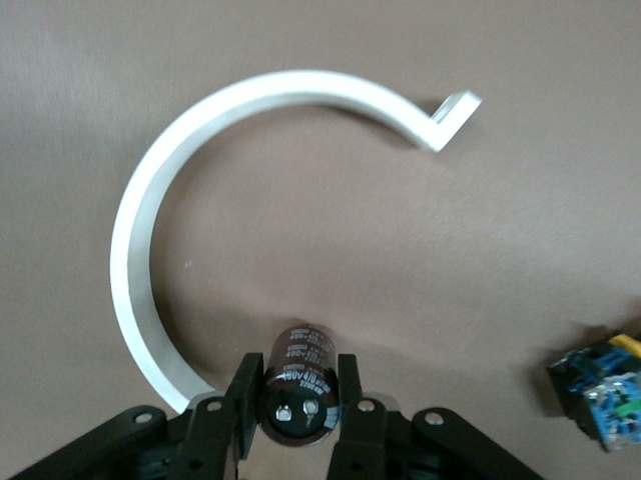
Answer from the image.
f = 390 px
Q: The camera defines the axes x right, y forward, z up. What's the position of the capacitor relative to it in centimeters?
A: [-0.9, 13.6, -5.3]
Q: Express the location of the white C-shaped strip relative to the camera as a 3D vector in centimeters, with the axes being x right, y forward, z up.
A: [-2.9, 14.6, 5.6]
